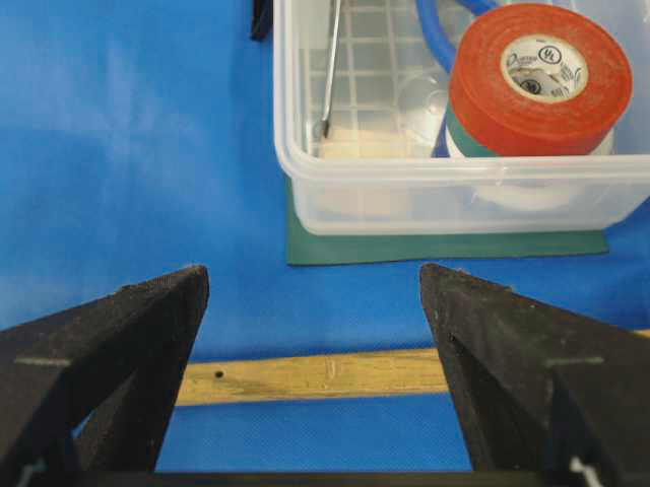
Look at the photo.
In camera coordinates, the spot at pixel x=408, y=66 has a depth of 15in.
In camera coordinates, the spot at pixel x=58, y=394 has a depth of 3in.
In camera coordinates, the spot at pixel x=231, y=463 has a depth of 11in.
